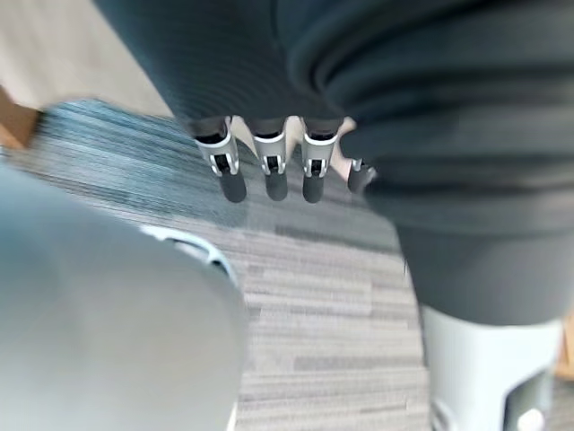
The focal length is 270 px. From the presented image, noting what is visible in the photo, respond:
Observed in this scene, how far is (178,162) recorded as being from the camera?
1.918 feet

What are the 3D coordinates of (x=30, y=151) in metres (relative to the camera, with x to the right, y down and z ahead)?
(-0.476, -0.131, 0.489)

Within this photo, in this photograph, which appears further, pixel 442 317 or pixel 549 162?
pixel 442 317

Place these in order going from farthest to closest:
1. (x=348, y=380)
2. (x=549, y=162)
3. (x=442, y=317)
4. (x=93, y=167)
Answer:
1. (x=348, y=380)
2. (x=93, y=167)
3. (x=442, y=317)
4. (x=549, y=162)

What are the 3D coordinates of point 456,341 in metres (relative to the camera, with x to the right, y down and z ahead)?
(0.040, 0.029, 0.068)

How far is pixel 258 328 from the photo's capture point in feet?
1.849

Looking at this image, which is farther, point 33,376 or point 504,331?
point 33,376

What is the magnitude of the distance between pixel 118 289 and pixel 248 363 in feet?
1.586

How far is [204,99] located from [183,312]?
4.71 inches

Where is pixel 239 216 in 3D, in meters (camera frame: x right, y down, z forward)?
(-0.121, -0.016, 0.591)

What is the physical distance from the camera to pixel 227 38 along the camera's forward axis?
0.214 feet

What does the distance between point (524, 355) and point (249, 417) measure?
597mm

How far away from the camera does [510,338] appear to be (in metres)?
0.062

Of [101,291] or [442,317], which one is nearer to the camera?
[442,317]

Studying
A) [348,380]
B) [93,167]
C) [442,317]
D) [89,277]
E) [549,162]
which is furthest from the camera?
[348,380]

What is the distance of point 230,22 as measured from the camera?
0.061 m

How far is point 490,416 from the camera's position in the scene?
0.229 feet

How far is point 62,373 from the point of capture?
0.315 ft

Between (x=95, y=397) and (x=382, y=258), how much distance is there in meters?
0.674

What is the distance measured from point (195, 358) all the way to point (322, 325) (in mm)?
501

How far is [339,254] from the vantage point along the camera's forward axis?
2.168 feet

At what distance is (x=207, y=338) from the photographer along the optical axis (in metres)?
0.169

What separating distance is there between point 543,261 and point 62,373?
14.5cm
